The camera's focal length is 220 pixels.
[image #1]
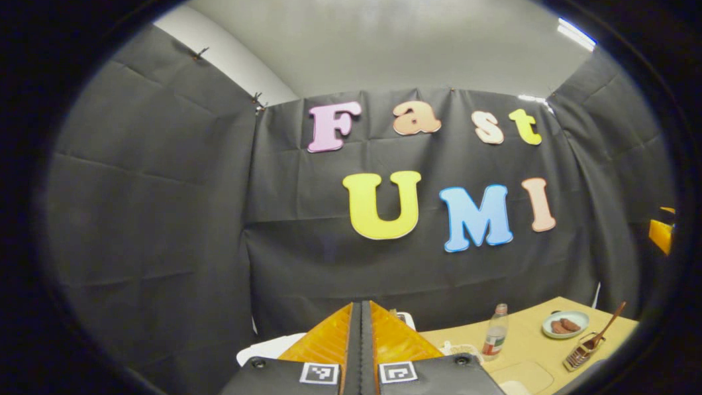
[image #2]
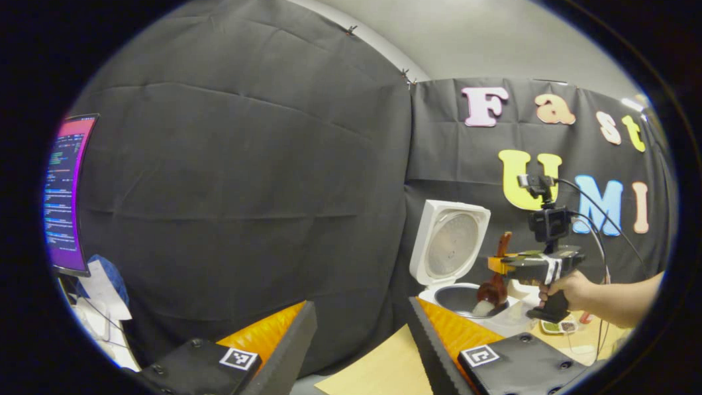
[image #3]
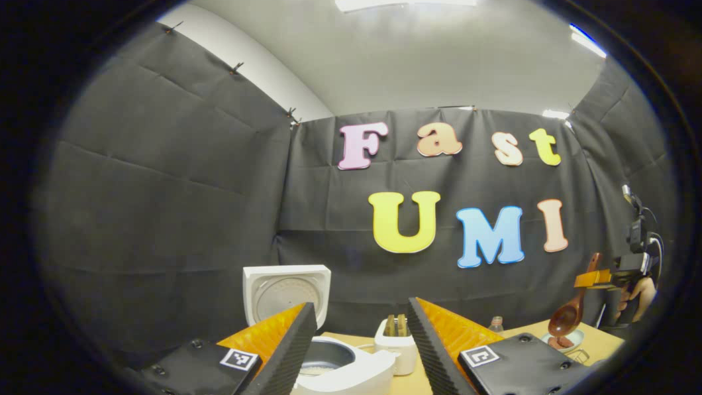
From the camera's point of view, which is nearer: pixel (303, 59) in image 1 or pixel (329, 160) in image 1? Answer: Pretty sure it's pixel (329, 160) in image 1.
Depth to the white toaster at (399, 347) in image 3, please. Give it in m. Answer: Somewhere near 0.46 m.
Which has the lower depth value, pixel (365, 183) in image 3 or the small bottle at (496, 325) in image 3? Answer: The small bottle at (496, 325) in image 3 is the nearer one.
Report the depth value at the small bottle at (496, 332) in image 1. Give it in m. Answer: Looks like 0.33 m.
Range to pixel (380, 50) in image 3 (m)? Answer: Around 2.16 m.
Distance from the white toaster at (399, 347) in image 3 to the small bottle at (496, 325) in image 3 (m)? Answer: Approximately 0.30 m.
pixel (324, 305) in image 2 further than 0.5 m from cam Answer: Yes.
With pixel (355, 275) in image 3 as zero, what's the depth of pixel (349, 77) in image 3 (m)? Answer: Just about 1.87 m.
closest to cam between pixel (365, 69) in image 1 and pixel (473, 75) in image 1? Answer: pixel (473, 75) in image 1
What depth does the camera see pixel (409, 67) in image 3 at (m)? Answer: Maybe 2.31 m.
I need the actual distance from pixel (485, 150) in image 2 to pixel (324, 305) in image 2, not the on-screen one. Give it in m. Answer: It comes to 1.20 m.
